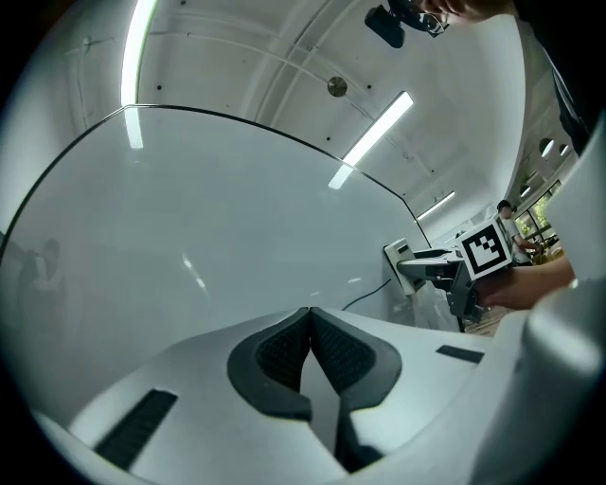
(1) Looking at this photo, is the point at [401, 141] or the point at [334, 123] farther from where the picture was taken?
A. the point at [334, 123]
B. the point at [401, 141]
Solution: B
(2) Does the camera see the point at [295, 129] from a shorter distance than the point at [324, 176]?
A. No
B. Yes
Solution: A
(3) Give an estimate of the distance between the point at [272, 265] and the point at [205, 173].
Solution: 0.5 feet
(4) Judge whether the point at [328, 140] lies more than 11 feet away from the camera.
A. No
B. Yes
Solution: A
